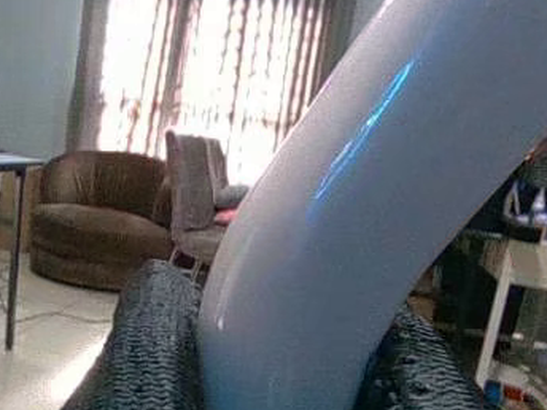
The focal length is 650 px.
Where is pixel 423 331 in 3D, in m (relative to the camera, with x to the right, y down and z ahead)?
(0.020, 0.017, 0.087)

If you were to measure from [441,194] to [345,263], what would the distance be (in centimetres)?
1.4

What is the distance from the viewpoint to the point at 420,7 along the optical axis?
74 mm

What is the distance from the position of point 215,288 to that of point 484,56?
0.041 metres

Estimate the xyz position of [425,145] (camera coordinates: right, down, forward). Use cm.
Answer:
(1.7, -0.7, 7.5)

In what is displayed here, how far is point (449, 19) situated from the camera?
0.073m

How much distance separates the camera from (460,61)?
74 mm

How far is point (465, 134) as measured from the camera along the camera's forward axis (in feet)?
0.248

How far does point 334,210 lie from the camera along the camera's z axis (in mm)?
73

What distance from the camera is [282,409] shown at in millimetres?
71

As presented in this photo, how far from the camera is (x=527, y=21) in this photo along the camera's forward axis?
72 millimetres

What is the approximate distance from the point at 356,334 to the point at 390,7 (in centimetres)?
3.9

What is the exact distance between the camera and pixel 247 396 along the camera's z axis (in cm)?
7.2

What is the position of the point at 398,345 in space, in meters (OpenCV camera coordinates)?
(0.015, 0.017, 0.077)

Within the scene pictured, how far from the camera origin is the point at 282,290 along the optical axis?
73 millimetres
